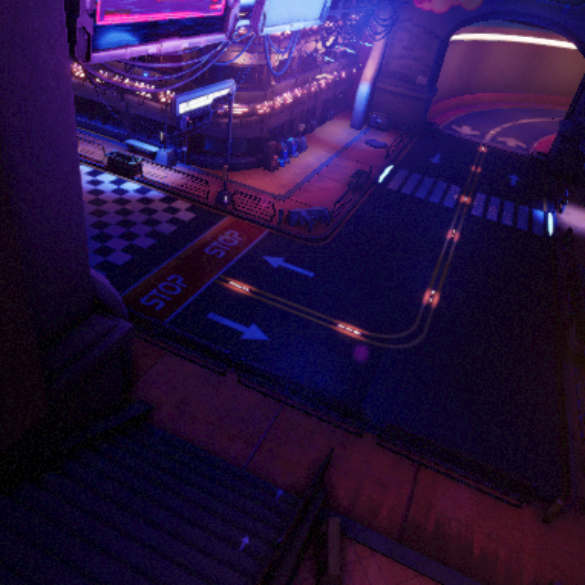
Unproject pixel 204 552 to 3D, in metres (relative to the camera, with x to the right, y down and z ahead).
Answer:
(-1.99, 5.87, 11.56)

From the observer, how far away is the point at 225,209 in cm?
2900

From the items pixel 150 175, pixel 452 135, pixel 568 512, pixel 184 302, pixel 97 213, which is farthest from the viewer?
pixel 452 135

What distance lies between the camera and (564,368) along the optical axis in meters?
21.7

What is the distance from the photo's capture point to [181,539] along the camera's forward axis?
11.7 meters

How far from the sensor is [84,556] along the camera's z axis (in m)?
10.1

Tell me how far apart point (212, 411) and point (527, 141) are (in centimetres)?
4926

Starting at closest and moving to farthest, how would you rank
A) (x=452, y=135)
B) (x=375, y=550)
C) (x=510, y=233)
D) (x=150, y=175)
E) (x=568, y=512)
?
(x=375, y=550) → (x=568, y=512) → (x=150, y=175) → (x=510, y=233) → (x=452, y=135)

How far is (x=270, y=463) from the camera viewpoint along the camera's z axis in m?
15.9

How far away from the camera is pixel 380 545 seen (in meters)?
14.2

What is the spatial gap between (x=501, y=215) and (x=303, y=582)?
96.2 feet

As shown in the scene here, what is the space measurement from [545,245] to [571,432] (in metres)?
16.7

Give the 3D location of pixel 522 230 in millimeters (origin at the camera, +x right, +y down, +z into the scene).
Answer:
(15943, -4347, 33203)

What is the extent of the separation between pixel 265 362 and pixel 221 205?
42.0 ft

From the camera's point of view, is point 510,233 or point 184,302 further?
point 510,233

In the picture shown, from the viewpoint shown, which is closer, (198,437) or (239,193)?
(198,437)

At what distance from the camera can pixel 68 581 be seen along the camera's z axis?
9398 millimetres

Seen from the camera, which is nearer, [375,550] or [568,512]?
[375,550]

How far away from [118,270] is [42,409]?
1268 cm

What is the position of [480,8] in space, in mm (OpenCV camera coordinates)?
(15881, -24073, 39717)

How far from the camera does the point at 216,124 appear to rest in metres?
31.5

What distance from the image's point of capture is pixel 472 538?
584 inches

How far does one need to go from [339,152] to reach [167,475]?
1243 inches
